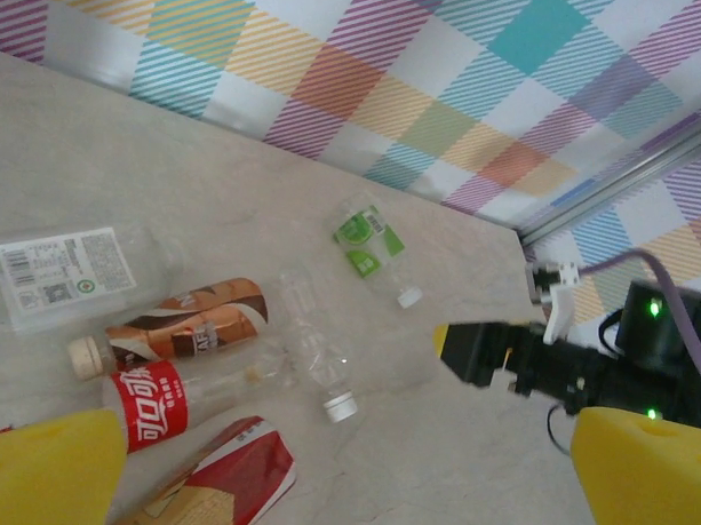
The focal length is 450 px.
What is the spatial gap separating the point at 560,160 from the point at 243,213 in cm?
54.6

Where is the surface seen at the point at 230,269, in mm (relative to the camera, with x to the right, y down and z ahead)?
(-133, 8, 495)

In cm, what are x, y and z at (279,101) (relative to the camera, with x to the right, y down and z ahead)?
(-9.1, -20.7, 57.4)

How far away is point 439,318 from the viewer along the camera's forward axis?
25.90 inches

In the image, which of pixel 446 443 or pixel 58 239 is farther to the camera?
pixel 446 443

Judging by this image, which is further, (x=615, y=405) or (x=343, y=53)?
(x=343, y=53)

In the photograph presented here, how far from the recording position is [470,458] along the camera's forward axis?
22.32 inches

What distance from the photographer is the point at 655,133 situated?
0.733 meters

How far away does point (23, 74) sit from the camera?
0.460 meters

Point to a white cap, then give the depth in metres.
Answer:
(341, 407), 0.442 metres

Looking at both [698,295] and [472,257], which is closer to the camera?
[698,295]

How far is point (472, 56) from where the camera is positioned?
0.554 m

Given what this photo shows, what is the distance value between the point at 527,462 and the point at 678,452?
0.637 m

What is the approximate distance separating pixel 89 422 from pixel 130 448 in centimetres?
28.8

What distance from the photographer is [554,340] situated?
1.352ft

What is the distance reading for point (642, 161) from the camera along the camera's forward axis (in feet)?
2.530

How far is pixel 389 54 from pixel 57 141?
0.376 meters

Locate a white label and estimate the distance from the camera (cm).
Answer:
(64, 275), 34.6 cm

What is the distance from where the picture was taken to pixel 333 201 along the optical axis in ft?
2.110
